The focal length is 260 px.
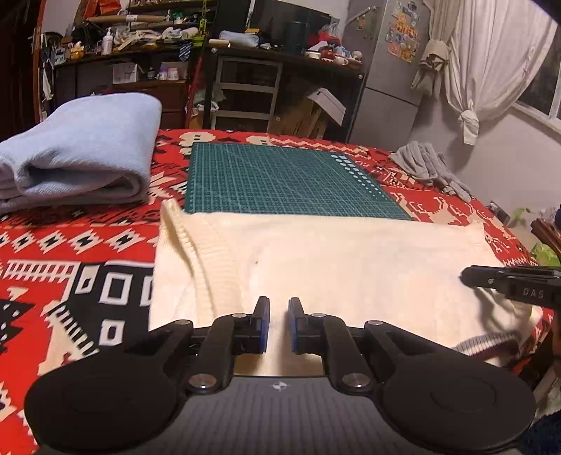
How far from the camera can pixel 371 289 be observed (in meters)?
0.201

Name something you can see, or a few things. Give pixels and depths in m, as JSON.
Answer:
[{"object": "cream knitted sweater", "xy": [332, 265], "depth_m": 0.211}, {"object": "bed stand shelves", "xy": [245, 90], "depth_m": 1.600}, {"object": "blanket", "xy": [70, 251], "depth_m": 0.181}, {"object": "green gridded cutting mat", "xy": [280, 178], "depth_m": 0.356}, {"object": "folded cloth", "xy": [81, 153], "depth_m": 0.184}, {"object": "fridge", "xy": [386, 69], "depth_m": 1.311}]

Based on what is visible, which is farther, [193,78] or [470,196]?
[193,78]

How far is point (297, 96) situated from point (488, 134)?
4.219ft

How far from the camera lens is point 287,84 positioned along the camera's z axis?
1.619 meters

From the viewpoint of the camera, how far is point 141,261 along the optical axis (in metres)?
0.195

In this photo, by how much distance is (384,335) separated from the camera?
0.276 ft

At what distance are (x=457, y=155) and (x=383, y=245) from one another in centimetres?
164.7

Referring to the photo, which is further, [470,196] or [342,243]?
[470,196]

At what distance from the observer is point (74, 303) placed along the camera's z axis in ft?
0.483

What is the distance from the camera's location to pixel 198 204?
0.270 m

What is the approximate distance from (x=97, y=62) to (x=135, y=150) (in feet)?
6.472

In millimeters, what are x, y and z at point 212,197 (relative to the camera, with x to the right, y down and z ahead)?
(-77, -53, 286)

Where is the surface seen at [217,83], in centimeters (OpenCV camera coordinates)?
(-42.3, -108.1, 147.3)

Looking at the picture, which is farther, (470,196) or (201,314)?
(470,196)

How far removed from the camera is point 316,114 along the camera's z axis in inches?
60.33

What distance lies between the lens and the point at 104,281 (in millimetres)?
170

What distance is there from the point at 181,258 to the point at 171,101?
5.161ft
